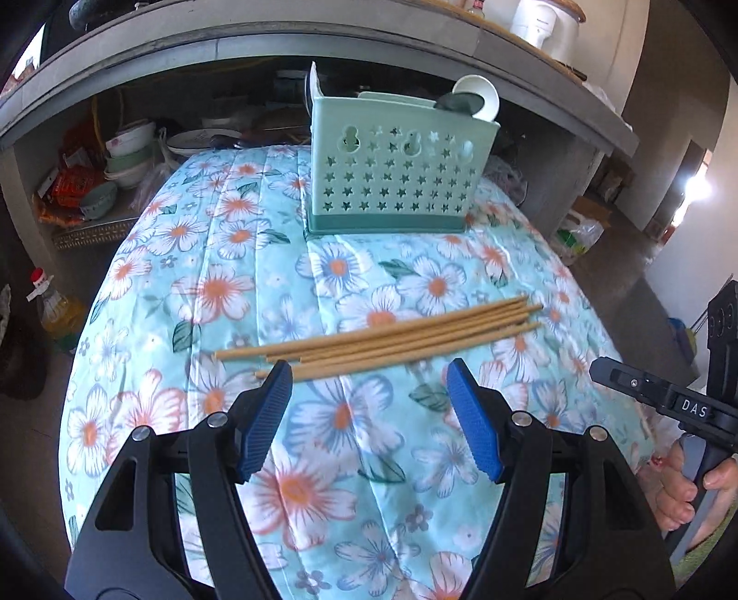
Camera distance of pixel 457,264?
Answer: 26.7 centimetres
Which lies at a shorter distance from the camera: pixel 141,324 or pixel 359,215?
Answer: pixel 141,324
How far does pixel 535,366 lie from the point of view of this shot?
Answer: 20.5 centimetres
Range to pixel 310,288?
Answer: 22.9 centimetres
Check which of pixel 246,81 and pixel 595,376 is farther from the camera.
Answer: pixel 246,81
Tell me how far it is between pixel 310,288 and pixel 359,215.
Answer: 10.1 centimetres
